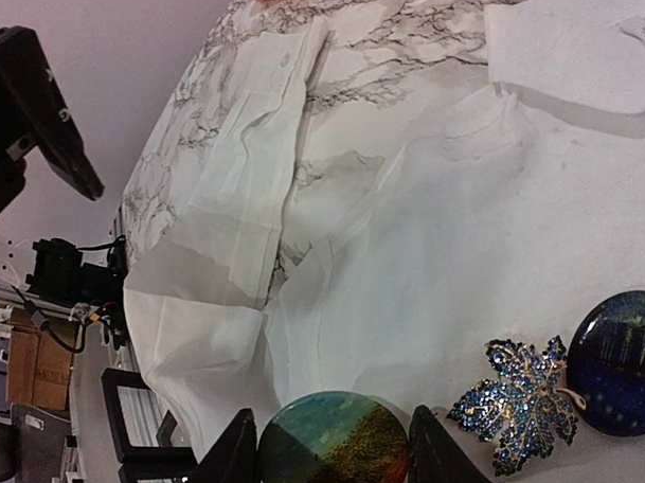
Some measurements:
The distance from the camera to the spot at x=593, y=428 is 0.082 m.
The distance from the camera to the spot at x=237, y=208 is 0.260 m.
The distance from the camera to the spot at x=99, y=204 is 0.622 m.
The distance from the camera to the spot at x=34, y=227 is 0.555 m.
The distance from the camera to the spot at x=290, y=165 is 0.229 m.
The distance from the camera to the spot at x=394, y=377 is 0.140 m.
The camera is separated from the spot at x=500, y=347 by 0.105 m.
